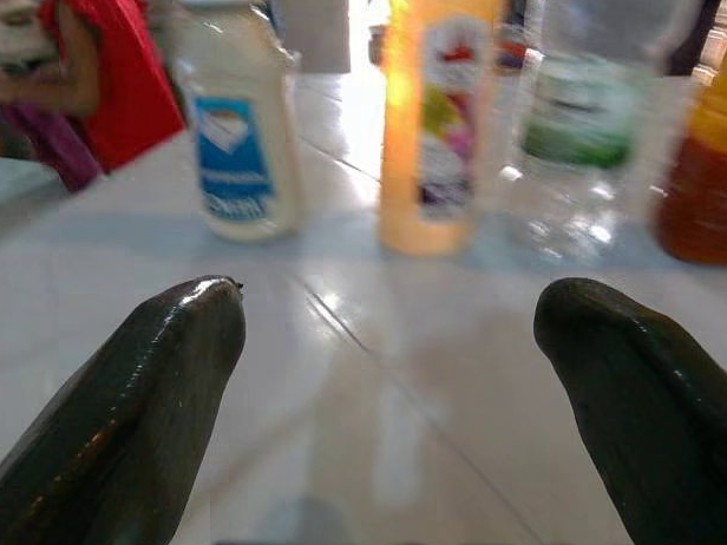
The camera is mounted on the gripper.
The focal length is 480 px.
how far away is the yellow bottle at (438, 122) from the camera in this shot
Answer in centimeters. 23.0 centimetres
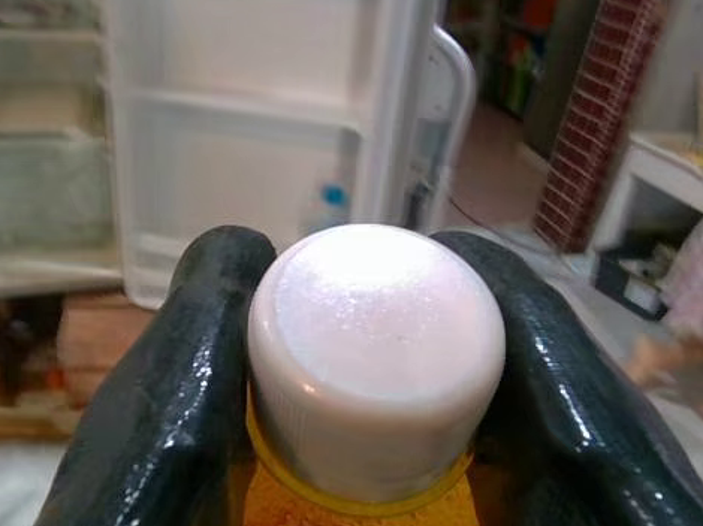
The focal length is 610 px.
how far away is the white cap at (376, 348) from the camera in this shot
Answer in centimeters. 6.4 centimetres
